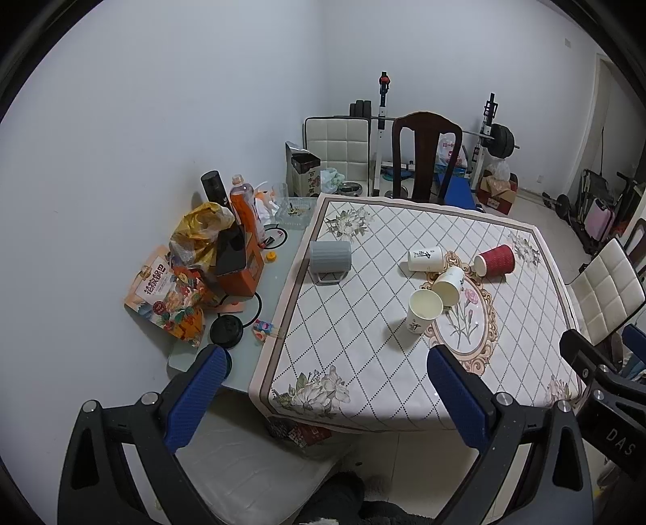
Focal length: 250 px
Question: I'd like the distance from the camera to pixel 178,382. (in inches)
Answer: Depth: 3.0 in.

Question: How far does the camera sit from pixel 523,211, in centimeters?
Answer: It's 193.2 cm away.

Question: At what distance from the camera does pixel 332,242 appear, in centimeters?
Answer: Pixel 332,242 sits about 60.1 cm away.

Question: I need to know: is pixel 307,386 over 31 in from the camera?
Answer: No

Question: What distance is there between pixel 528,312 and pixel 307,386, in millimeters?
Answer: Best guess: 614 mm.

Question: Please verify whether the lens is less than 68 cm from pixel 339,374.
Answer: Yes

